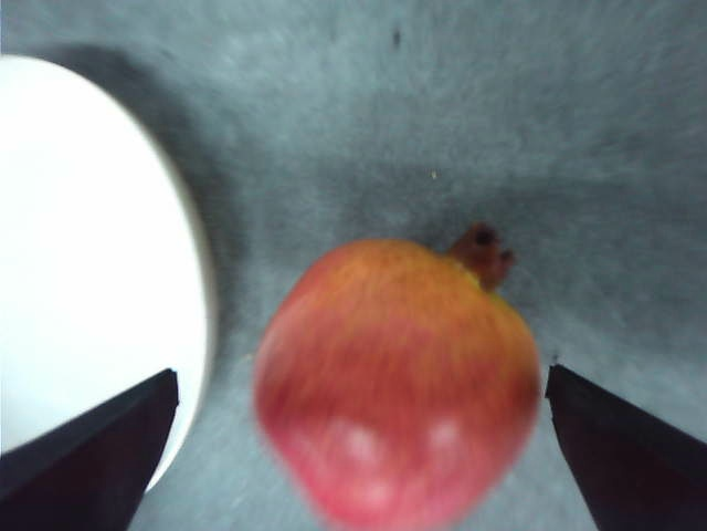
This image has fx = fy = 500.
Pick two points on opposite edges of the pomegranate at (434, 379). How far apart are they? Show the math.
True size ≈ 7.0 cm
Edges: (254, 404), (538, 365)
Apparent size = sqrt((538 - 254)^2 + (404 - 365)^2) = 287 px
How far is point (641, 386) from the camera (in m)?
0.155
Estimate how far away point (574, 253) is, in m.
0.158
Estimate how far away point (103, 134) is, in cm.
20.1
